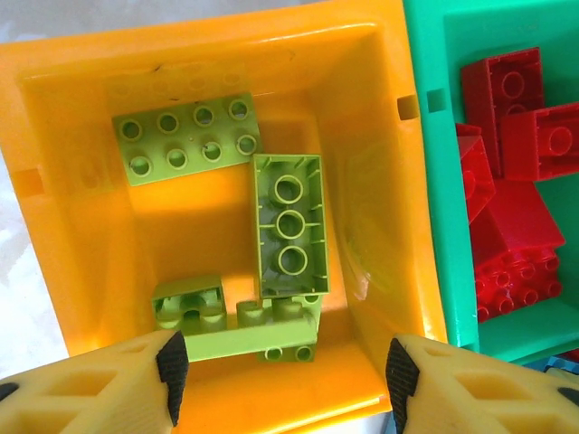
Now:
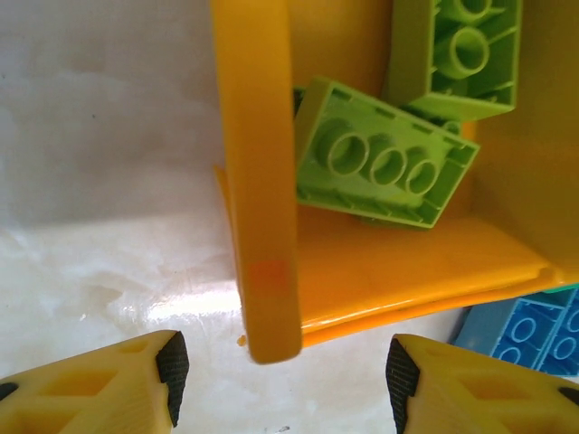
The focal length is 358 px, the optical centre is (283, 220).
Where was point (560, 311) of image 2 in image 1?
hidden
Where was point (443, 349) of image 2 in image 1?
on the gripper
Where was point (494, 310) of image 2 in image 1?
hidden
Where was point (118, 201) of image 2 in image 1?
hidden
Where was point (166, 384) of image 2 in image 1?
on the gripper
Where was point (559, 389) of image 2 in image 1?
on the gripper
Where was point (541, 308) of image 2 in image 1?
hidden
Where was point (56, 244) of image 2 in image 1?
hidden
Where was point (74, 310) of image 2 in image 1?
out of view
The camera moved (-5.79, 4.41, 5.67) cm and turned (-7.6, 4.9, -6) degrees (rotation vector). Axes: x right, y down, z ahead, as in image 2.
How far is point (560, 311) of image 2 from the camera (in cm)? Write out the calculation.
Same point in image 1: hidden, so can't triangulate
Depth by eye ≈ 16.5 cm
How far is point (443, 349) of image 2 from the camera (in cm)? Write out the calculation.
Same point in image 1: it moves with the camera, so can't triangulate
Depth by eye ≈ 7.9 cm
